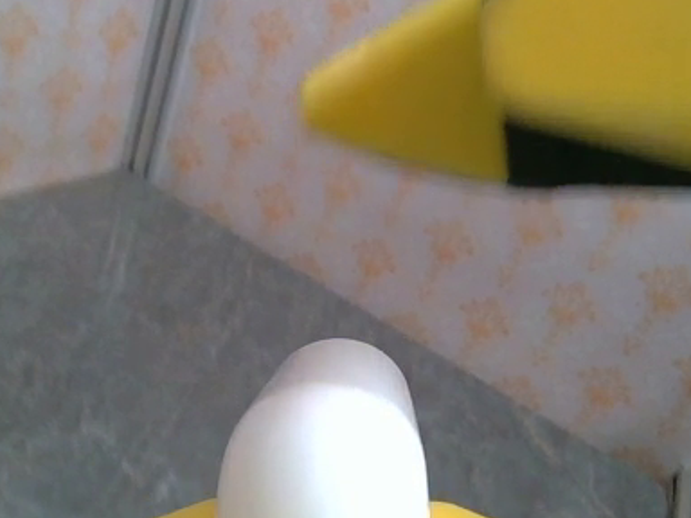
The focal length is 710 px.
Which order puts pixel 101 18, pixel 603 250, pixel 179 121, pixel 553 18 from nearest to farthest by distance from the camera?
pixel 553 18
pixel 603 250
pixel 101 18
pixel 179 121

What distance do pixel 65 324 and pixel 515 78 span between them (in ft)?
1.824

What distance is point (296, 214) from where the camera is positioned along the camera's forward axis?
2.791 feet

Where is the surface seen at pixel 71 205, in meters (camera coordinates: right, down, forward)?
(-0.296, -0.057, 0.752)

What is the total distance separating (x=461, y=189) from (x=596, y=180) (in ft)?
1.855

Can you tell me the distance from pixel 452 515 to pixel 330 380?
0.024 meters

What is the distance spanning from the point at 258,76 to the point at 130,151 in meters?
0.204

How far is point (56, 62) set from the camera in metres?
0.739

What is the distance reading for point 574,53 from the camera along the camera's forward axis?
0.278ft

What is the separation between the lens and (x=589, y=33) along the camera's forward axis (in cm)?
8.4

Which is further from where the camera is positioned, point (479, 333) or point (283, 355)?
point (479, 333)

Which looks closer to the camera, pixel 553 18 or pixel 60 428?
pixel 553 18

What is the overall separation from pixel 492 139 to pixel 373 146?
34mm

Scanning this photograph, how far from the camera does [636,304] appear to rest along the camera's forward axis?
706mm

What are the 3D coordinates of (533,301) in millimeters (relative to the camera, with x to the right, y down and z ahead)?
(197, 45, 750)

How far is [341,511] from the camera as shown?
6.6cm

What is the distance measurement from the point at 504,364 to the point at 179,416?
0.391 metres

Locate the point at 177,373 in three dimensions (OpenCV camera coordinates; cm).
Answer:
(-13.8, 9.4, 57.4)

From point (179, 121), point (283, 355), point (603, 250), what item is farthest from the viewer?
point (179, 121)

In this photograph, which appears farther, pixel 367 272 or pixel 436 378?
pixel 367 272

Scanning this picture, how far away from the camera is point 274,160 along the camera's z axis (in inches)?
33.34

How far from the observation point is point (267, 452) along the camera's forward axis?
0.070 metres

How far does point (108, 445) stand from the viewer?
48.3 centimetres
